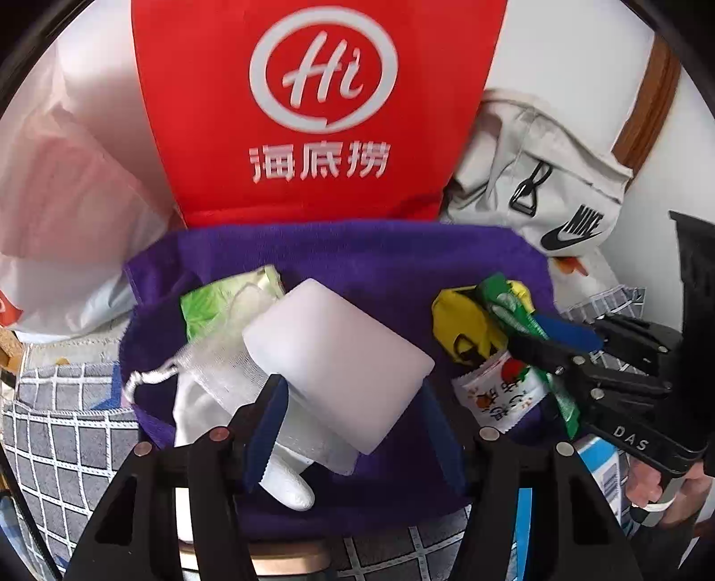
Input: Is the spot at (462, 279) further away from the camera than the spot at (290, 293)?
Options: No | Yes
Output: Yes
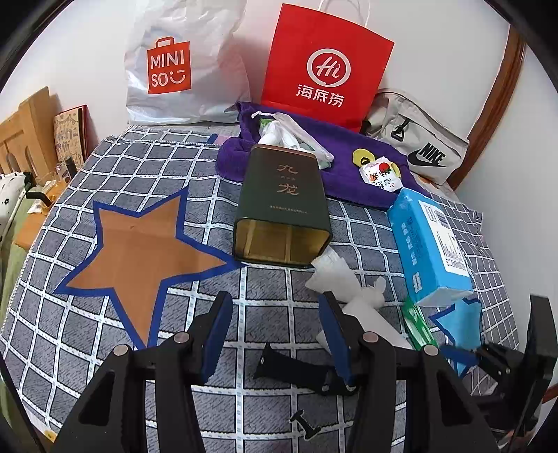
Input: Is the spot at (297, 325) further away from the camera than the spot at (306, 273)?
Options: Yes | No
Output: No
